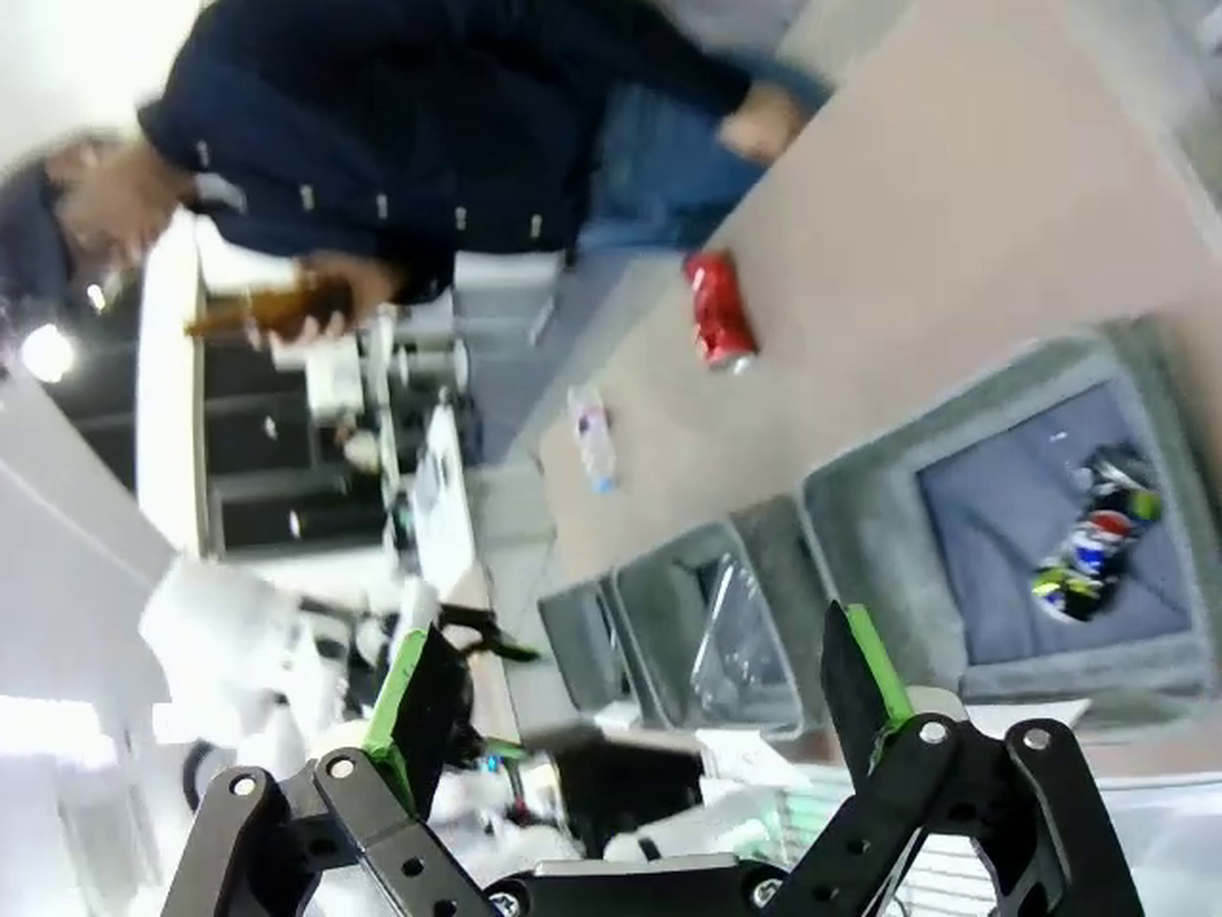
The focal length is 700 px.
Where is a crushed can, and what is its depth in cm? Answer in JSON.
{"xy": [1083, 541], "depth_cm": 37.6}
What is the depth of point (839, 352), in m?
0.60
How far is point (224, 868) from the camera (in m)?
0.08
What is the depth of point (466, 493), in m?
2.28
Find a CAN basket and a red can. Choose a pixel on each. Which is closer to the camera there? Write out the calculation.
CAN basket: at (854, 537), depth ≈ 52.3 cm
Red can: at (718, 308), depth ≈ 70.6 cm
Comparison: 52.3 < 70.6
Closer to the camera: CAN basket
